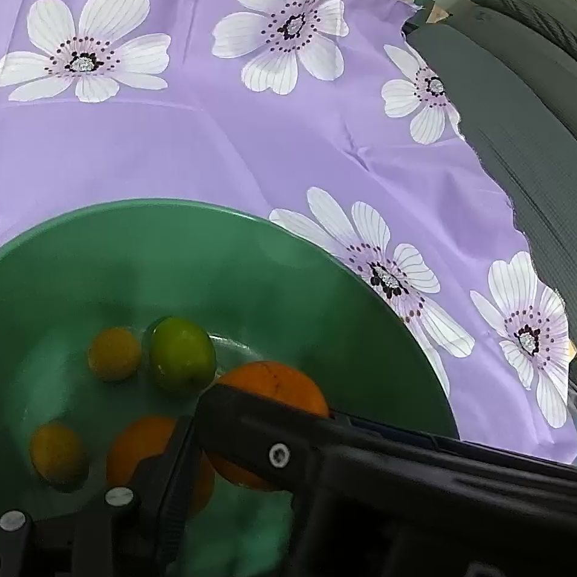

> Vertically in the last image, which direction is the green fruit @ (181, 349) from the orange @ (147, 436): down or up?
Up.
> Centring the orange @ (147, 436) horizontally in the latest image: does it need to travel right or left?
Right.
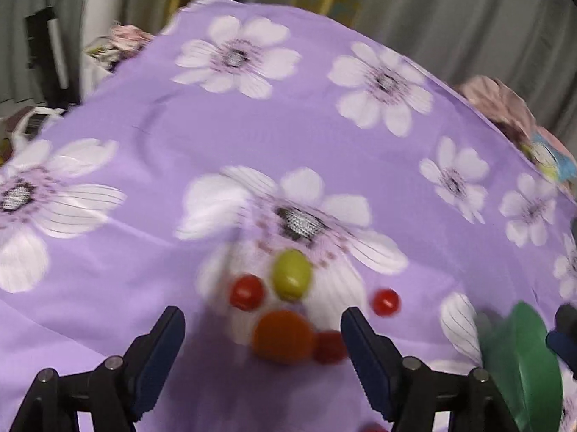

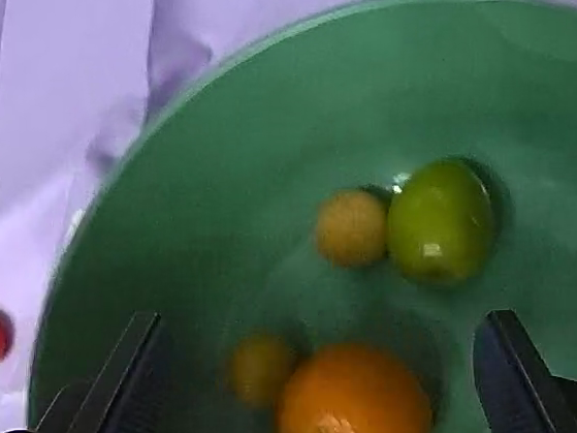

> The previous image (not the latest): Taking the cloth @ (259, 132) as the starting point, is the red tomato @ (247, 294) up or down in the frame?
Down.
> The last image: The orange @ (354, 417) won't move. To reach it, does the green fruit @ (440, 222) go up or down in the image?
Down.
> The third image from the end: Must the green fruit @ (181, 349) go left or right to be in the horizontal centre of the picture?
Right.
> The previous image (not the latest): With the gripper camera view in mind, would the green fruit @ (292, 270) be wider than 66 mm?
No.
